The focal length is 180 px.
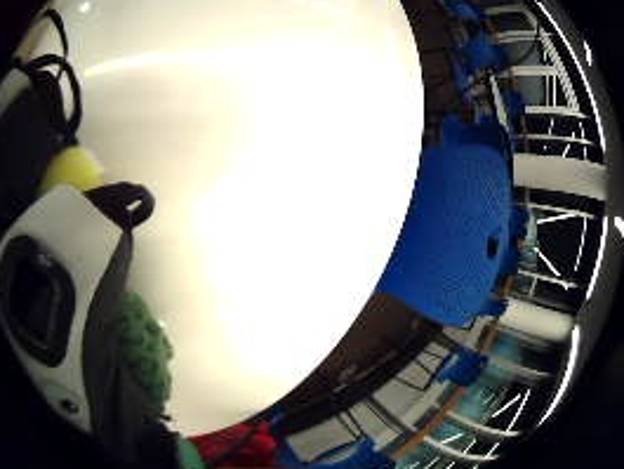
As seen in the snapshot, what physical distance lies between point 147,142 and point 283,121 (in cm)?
8.2

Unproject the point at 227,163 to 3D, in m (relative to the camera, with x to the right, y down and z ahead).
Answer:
(-0.046, -0.039, 0.087)

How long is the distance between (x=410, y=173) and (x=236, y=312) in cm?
22.7

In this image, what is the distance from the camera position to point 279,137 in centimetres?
9.8

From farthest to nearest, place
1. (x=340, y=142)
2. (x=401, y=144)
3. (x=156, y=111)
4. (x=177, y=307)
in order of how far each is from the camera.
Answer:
(x=401, y=144) > (x=340, y=142) > (x=177, y=307) > (x=156, y=111)

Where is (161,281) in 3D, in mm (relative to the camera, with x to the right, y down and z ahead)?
(-88, 29, 81)

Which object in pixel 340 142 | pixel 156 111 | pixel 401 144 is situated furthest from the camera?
pixel 401 144

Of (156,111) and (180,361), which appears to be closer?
(156,111)

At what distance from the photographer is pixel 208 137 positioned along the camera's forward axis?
7.8cm

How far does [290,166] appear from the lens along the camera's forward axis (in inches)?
4.19

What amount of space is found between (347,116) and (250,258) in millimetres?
127

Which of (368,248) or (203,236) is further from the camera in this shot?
(368,248)

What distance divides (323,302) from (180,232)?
0.121 meters

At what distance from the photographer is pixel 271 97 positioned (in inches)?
3.55

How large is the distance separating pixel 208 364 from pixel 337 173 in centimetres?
17.5

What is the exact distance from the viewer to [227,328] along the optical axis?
0.106 metres

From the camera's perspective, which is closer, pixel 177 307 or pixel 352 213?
pixel 177 307

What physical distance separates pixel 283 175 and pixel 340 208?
52mm

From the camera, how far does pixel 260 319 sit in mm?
118

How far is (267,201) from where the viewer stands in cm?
10.3

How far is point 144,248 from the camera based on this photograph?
73 millimetres

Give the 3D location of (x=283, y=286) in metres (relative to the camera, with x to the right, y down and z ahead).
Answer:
(-0.020, 0.037, 0.123)

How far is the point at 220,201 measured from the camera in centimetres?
8.9
